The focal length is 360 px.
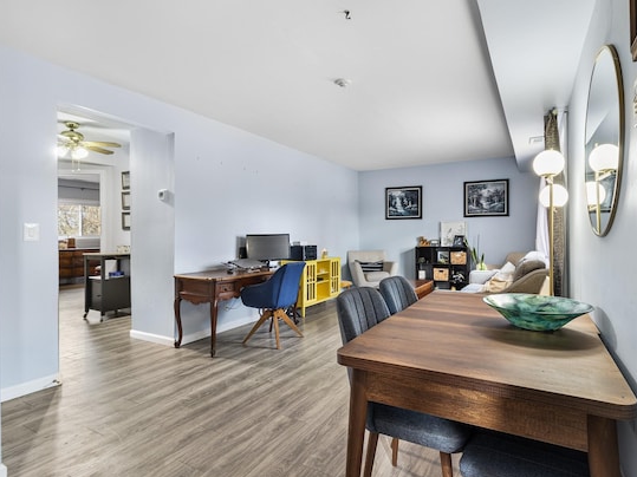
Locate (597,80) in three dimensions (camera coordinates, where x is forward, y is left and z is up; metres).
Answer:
(1.47, -1.19, 0.67)

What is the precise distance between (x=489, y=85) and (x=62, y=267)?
332 inches

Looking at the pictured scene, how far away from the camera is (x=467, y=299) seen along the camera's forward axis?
2.15 meters

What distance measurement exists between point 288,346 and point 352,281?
313 centimetres

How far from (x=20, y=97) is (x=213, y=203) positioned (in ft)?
5.97

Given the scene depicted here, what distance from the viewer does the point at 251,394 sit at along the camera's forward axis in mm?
2570

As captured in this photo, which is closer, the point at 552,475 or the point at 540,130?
the point at 552,475

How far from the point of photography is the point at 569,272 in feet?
8.54

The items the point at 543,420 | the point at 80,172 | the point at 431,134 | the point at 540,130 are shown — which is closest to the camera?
the point at 543,420

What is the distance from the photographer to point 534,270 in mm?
3140

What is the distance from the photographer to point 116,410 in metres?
2.38

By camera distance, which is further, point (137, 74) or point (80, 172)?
point (80, 172)

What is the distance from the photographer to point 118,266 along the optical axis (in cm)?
518

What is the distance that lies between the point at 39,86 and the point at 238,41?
5.25ft

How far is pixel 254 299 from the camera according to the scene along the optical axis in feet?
11.8

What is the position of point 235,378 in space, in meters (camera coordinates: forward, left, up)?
(2.86, 0.65, -1.12)

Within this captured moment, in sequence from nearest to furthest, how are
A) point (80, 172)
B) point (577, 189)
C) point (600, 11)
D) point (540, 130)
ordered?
1. point (600, 11)
2. point (577, 189)
3. point (540, 130)
4. point (80, 172)

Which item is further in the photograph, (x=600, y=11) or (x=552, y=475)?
(x=600, y=11)

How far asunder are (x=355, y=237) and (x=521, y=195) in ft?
10.1

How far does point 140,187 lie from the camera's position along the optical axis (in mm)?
3976

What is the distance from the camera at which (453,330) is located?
1429 millimetres

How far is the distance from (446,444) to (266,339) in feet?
9.47

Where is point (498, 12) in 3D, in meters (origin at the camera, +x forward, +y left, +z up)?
(1.74, -0.90, 1.12)
